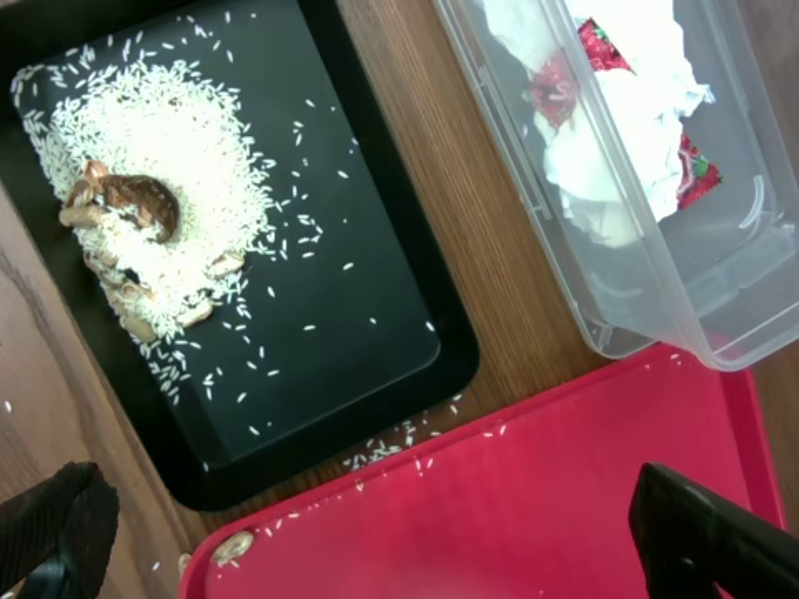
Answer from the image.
1. L/R offset to the black tray located at (367, 373) from the tips?
0.4 cm left.
2. how far forward along the gripper's pointing direction is the black tray located at (367, 373) relative to the finger tips
[A] 21.4 cm
[B] 11.0 cm
[A] 21.4 cm
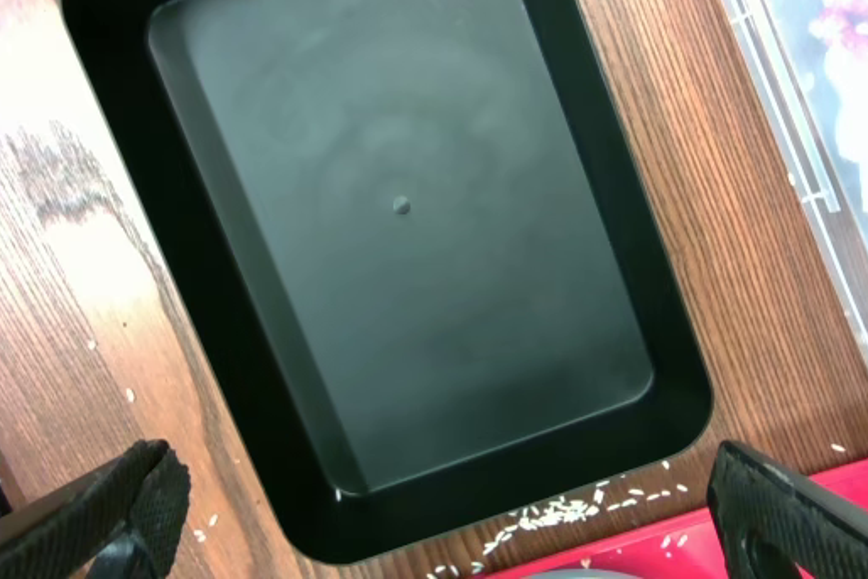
3. L/R offset to the black tray located at (363, 115) from the tips?
[A] 3.9 cm right
[B] 3.9 cm left
[B] 3.9 cm left
4. how far forward along the gripper's pointing direction is the black tray located at (363, 115) relative to the finger tips
[A] 12.8 cm
[B] 18.8 cm
[B] 18.8 cm
